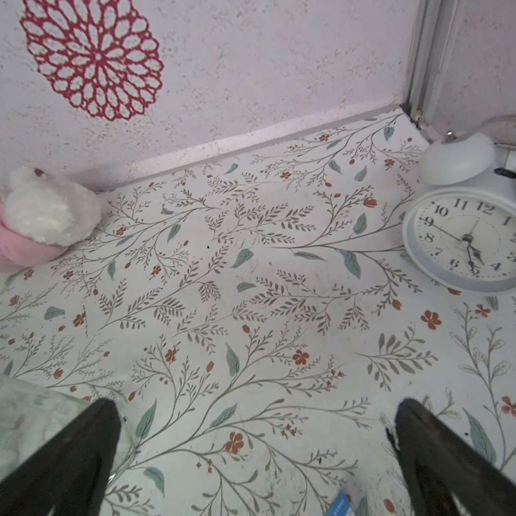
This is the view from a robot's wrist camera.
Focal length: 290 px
Operator: I need the distance from the fingertips to the alarm clock @ <502, 207>. Give it in cm. Digits only.
Robot: 22.4
